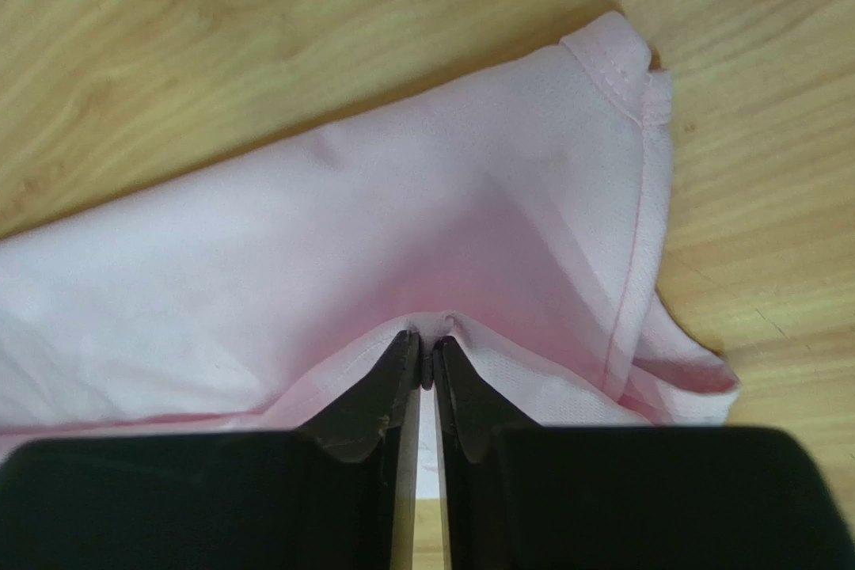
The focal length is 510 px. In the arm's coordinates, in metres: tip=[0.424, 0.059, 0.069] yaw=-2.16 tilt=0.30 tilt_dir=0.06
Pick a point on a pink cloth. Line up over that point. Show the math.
Pink cloth: pixel (284, 273)
Going straight down, the gripper lands at: (452, 248)
Error right in the picture ≈ -0.071 m
Error up in the picture ≈ -0.021 m
Picture right, in the arm's axes = (cos(yaw), sin(yaw)) = (cos(-2.16), sin(-2.16)) = (-0.556, -0.831)
Picture up, in the arm's axes = (-sin(yaw), cos(yaw)) = (0.831, -0.556)
Move = error right * picture right + error up * picture up = -0.071 * (-0.556, -0.831) + (-0.021) * (0.831, -0.556) = (0.022, 0.071) m
Goal = tip + move = (0.424, 0.059) + (0.022, 0.071) = (0.446, 0.130) m
Length of the move = sqrt(0.022^2 + 0.071^2) = 0.074 m
Lined up to begin with (within 0.02 m)? 0.074 >= 0.02, so no
